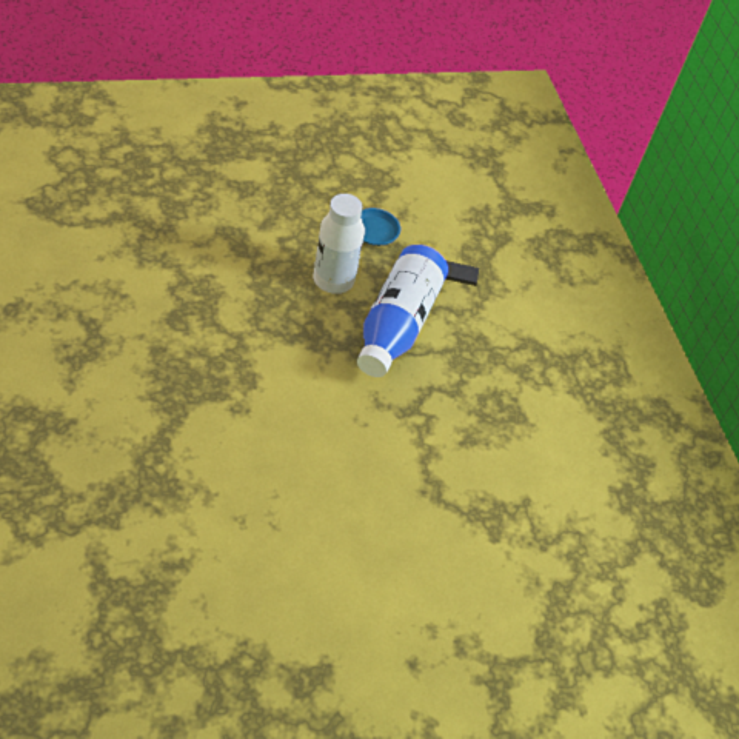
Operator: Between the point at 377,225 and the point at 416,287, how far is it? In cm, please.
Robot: about 13.9 cm
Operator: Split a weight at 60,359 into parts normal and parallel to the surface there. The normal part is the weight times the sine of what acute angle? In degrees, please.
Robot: about 90°
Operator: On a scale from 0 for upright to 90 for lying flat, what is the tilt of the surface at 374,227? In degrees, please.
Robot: about 90°
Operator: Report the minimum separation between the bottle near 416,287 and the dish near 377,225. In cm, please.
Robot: about 3.5 cm
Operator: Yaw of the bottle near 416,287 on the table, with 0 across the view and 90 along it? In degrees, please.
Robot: about 68°
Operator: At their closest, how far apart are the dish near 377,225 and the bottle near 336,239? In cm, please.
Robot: about 3.5 cm
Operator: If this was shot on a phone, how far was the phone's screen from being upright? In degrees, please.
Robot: about 52°
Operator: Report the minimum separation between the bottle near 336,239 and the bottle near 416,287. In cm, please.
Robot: about 3.3 cm
